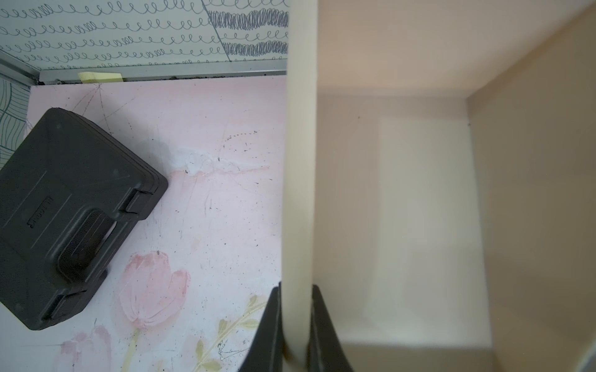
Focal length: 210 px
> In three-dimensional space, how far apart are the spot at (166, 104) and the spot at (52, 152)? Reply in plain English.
As the crow flies, the spot at (166, 104) to the spot at (52, 152) is 6.4 inches.
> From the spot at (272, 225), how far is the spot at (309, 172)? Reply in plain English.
The vector from the spot at (272, 225) to the spot at (309, 172) has a length of 10.9 inches.
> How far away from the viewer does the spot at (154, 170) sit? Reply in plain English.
The estimated depth of the spot at (154, 170) from the camera is 12.7 inches.
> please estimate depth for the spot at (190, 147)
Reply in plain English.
The distance between the camera and the spot at (190, 147) comes out to 13.9 inches.
